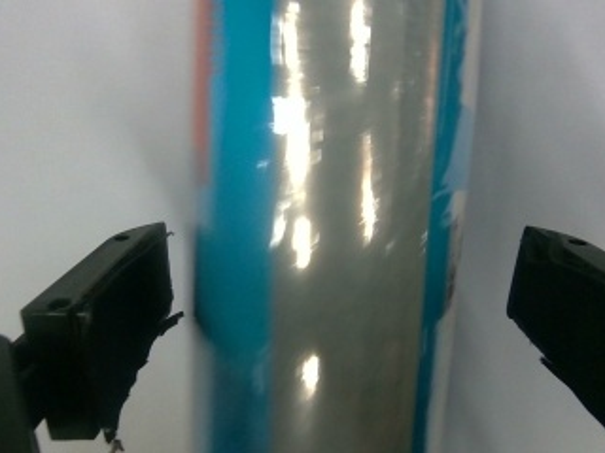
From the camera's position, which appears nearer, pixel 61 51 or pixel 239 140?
pixel 239 140

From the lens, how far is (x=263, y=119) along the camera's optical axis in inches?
2.79

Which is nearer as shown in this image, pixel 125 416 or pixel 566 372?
pixel 566 372

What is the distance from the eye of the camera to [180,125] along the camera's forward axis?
4.79 inches

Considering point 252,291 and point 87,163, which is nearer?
point 252,291

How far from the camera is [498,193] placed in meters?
0.133

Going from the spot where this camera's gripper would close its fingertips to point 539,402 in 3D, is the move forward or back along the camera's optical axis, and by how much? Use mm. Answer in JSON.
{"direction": "forward", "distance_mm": 32}

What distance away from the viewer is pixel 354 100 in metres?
0.071

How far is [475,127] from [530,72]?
0.024 metres

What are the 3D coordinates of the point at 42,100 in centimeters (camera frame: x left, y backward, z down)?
(7.5, -11.7, -3.7)

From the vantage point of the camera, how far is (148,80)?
0.119m

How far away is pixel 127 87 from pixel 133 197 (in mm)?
32

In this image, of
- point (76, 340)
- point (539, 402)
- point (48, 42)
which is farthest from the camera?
point (539, 402)

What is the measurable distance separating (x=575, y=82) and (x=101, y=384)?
0.153 m

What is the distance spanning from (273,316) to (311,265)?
0.038ft

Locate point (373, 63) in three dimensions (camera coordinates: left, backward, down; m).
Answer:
(-0.012, -0.071, -0.028)

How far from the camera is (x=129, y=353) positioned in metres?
0.074

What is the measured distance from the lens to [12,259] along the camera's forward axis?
0.123 m

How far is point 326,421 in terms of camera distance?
0.077m

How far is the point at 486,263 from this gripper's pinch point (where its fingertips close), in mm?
58

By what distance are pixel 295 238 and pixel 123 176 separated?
0.074 metres

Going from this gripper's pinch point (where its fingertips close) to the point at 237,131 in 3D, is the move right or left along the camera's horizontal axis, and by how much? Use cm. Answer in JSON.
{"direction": "left", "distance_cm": 1.9}

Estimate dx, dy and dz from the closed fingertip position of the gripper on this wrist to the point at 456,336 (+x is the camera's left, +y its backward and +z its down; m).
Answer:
(-0.044, -0.026, 0.031)

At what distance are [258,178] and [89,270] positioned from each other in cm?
3.3

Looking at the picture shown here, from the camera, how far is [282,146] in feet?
0.233

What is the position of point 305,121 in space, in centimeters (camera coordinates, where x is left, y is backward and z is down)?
(0.0, -7.1, -1.8)

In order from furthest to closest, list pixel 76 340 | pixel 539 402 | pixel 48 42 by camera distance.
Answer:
1. pixel 539 402
2. pixel 48 42
3. pixel 76 340
